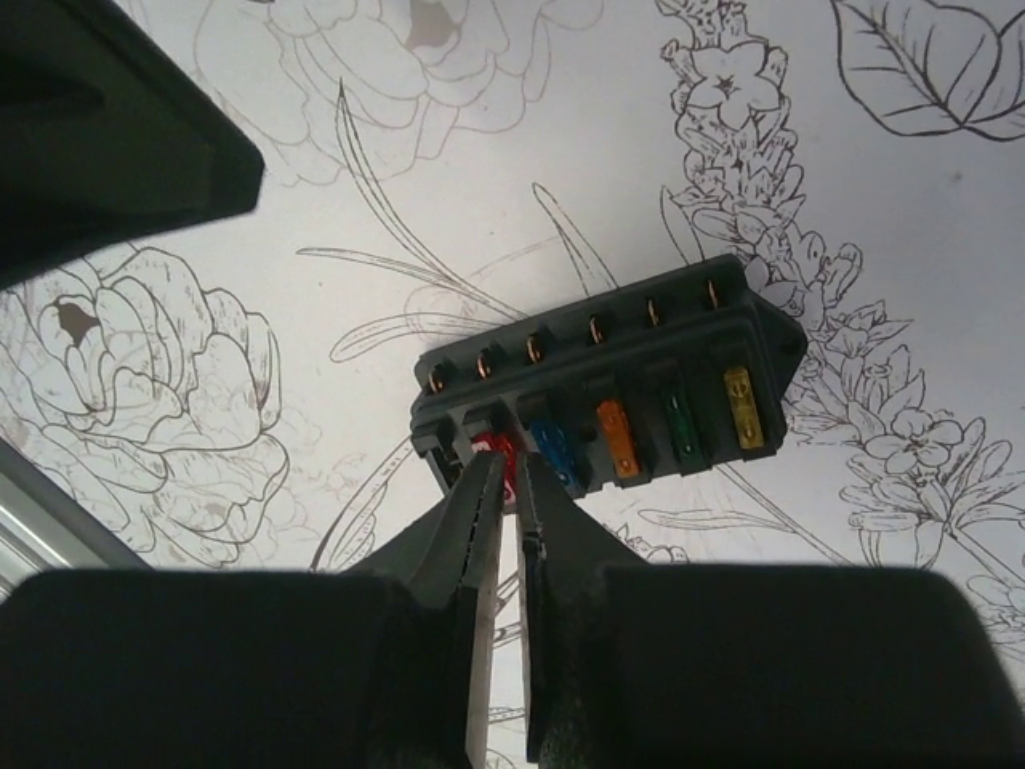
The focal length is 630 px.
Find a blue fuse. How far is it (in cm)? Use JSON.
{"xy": [550, 436], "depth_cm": 15.8}
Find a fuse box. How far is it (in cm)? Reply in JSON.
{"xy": [638, 383], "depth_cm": 15.2}
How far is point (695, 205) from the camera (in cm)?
15.8
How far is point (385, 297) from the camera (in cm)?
18.5
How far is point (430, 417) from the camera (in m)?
0.17
